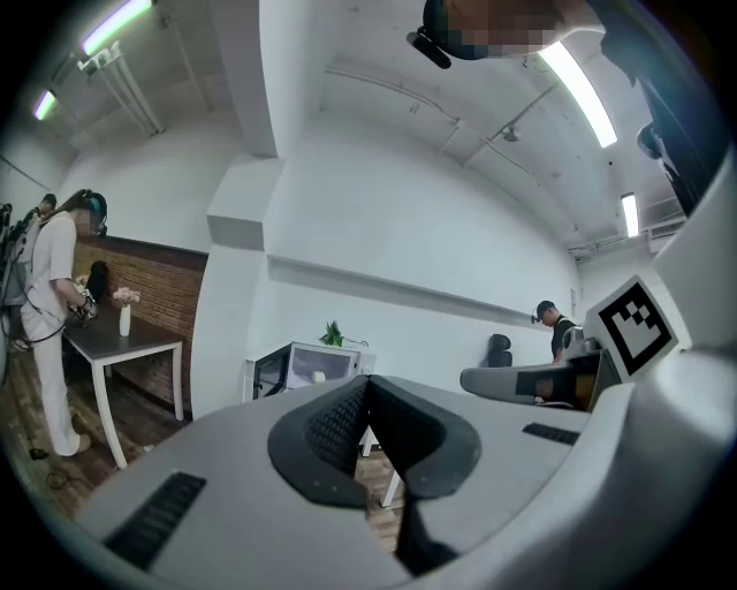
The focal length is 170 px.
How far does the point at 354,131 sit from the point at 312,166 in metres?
0.655

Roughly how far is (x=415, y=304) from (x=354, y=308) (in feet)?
1.668

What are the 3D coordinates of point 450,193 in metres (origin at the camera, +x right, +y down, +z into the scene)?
(0.809, -0.981, 1.491)

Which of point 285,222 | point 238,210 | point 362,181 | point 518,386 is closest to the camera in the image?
point 518,386

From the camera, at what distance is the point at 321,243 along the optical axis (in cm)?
111.7

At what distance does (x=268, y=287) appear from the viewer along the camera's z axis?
1.161 meters

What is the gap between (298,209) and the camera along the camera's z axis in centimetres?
111.2

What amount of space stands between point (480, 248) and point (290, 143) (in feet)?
6.186

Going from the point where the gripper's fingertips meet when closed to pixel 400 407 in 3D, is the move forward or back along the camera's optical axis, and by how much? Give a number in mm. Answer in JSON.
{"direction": "back", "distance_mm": 34}

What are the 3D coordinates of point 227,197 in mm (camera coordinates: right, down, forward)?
(-883, -591, 828)

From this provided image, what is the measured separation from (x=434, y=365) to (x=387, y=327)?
1.826 feet

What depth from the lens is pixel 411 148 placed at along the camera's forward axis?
1.480m

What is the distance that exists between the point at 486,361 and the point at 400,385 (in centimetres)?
197.4

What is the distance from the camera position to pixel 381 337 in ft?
4.288

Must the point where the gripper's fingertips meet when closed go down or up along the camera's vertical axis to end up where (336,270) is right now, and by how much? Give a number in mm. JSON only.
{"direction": "up", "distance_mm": 205}

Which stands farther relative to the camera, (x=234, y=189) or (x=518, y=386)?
(x=234, y=189)

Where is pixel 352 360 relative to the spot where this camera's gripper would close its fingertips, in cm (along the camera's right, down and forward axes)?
(-8.5, 27.5, 69.5)

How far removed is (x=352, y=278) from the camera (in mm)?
1319

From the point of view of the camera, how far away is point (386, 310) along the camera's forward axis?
1345 millimetres

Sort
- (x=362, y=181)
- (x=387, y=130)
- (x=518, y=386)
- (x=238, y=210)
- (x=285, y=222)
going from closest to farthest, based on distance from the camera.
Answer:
1. (x=518, y=386)
2. (x=238, y=210)
3. (x=285, y=222)
4. (x=362, y=181)
5. (x=387, y=130)

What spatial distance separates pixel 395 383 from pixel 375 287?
125.8cm

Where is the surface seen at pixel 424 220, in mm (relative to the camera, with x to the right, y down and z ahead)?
(459, -593, 1345)

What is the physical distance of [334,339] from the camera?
2.829 ft

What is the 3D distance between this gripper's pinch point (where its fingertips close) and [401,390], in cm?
2.5

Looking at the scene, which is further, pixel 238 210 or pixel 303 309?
pixel 303 309

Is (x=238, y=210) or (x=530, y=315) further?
(x=530, y=315)

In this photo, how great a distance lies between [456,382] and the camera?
1.412m
